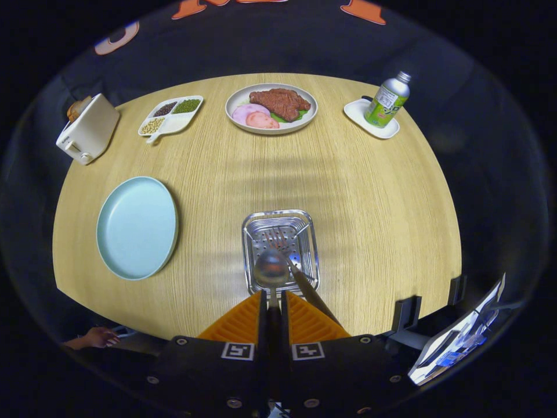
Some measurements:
<question>The light blue plate at column 137, row 227 to the wooden table at column 374, row 197, how far, in centimeters?</question>
<answer>About 44.7 centimeters apart.</answer>
<question>What's the camera depth reading for the light blue plate at column 137, row 227, in centimeters?</question>
<answer>28.4 centimeters.</answer>
<question>Who's closer to the camera, the spot at column 350, row 94 or the wooden table at column 374, row 197?</question>
<answer>It looks like the wooden table at column 374, row 197 is nearer.</answer>
<question>How far away from the viewer does the green bottle at column 387, row 100 sit, in centimeters?</question>
<answer>29.8 centimeters from the camera.</answer>
